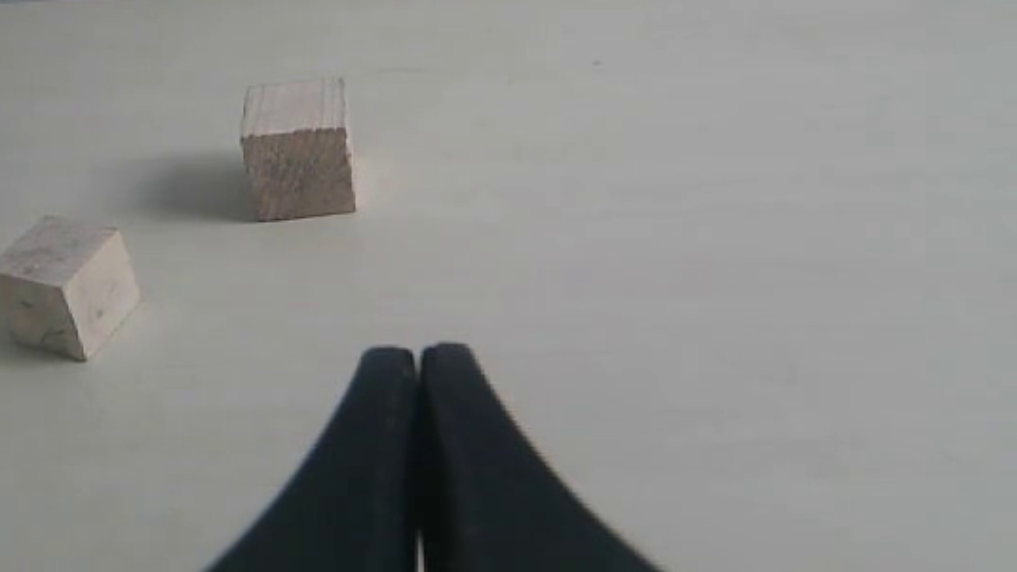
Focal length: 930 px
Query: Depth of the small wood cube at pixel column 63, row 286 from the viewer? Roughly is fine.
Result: ~14 inches
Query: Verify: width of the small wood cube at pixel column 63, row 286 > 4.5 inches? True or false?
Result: False
